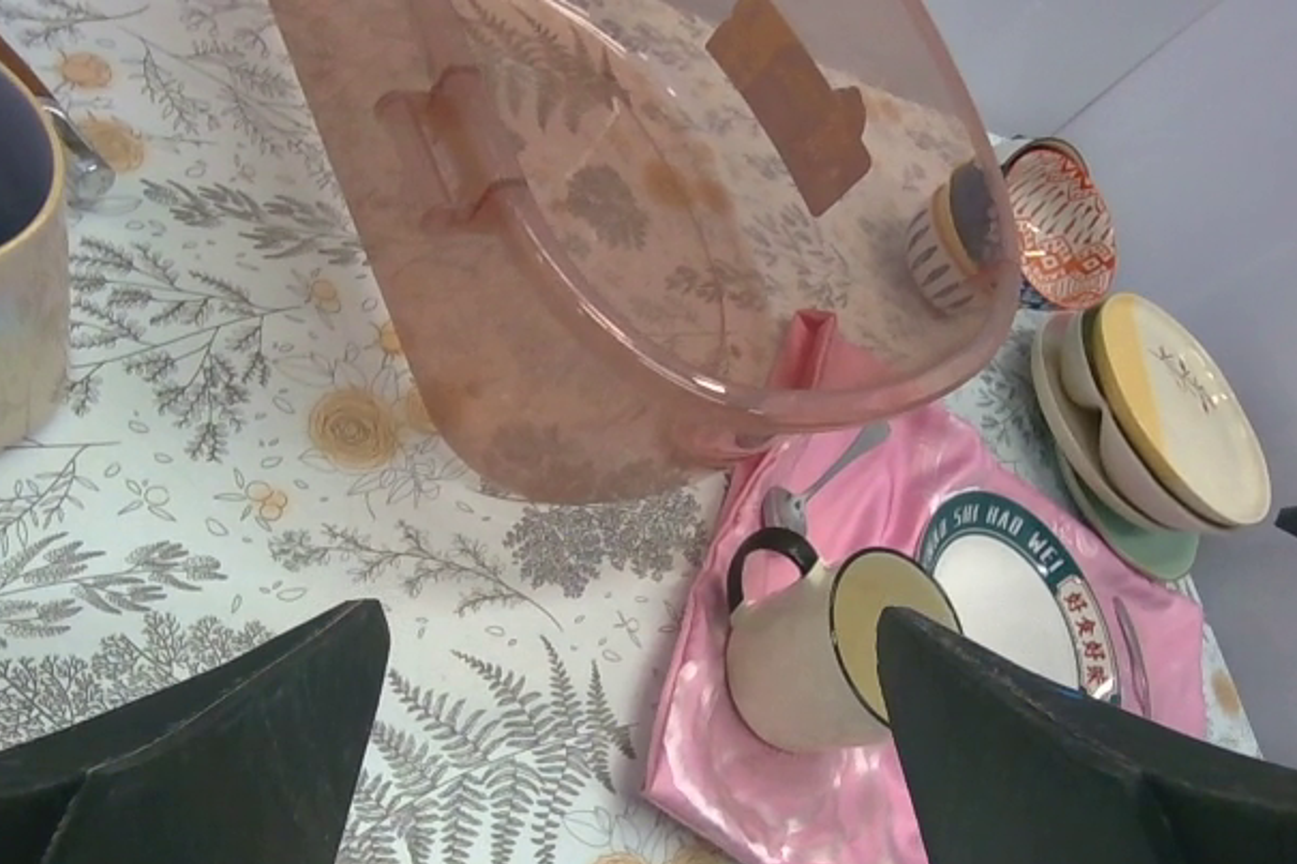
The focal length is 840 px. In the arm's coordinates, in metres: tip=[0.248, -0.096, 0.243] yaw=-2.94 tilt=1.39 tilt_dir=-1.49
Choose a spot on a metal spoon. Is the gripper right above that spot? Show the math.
Metal spoon: pixel (785, 509)
Spot straight below the gripper: (322, 793)
Error right in the picture ≈ 0.222 m
Error up in the picture ≈ 0.172 m
Picture right, in the arm's axes = (cos(yaw), sin(yaw)) = (cos(-2.94), sin(-2.94)) = (-0.980, -0.200)
Picture up, in the arm's axes = (-sin(yaw), cos(yaw)) = (0.200, -0.980)
Move = error right × picture right + error up × picture up = 0.222 × (-0.980, -0.200) + 0.172 × (0.200, -0.980) = (-0.183, -0.213) m
Target = tip + move = (0.248, -0.096) + (-0.183, -0.213) = (0.065, -0.309) m
Length of the move = √((-0.183)² + (-0.213)²) = 0.281 m
Lined up (within 0.02 m)? 0.281 ≥ 0.02, so no
